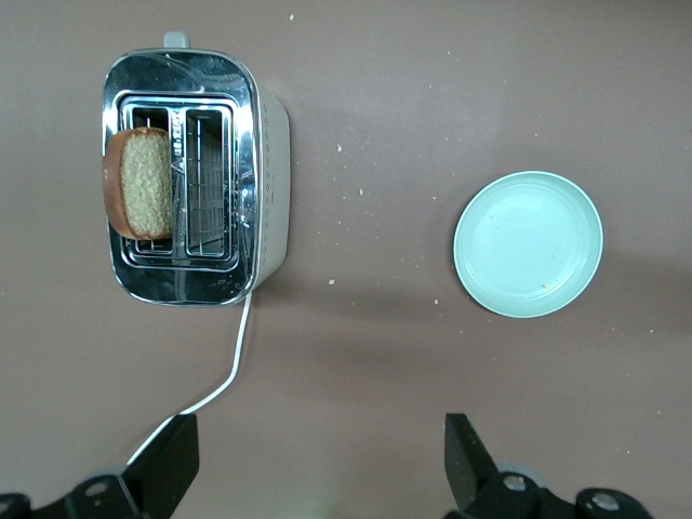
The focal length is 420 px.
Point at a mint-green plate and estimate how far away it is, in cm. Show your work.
Position in the image: (530, 231)
Endpoints: (474, 298), (582, 190)
Apparent size = √((582 − 474)² + (298 − 190)²) = 153 px
Actual size ≈ 19.8 cm
Depth = focal length × actual size / apparent size = 420 × 19.8 / 153 = 54.4 cm
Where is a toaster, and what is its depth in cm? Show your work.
Position in the image: (227, 124)
Endpoints: (196, 50), (196, 305)
Apparent size = 305 − 50 = 255 px
Actual size ≈ 24.1 cm
Depth = focal length × actual size / apparent size = 420 × 24.1 / 255 = 39.7 cm
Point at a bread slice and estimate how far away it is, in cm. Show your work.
Position in the image: (137, 195)
Endpoints: (137, 128), (137, 239)
Apparent size = 239 − 128 = 111 px
Actual size ≈ 10.1 cm
Depth = focal length × actual size / apparent size = 420 × 10.1 / 111 = 38.2 cm
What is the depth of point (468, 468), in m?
0.12
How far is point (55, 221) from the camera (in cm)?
59.6
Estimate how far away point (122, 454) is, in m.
0.66
